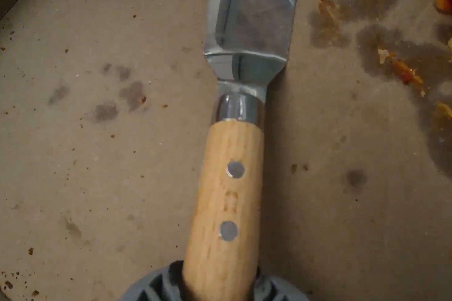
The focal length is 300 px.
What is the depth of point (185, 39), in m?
0.16
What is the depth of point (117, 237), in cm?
14.7
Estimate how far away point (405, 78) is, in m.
0.14
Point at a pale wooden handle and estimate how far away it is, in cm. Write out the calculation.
Position in the image: (221, 267)
Edge pixels: (183, 269), (254, 278)
Apparent size = sqrt((254 - 183)^2 + (278 - 269)^2) = 72 px
True size ≈ 2.5 cm
Depth = focal length * true size / apparent size = 300 * 2.5 / 72 = 10.4 cm
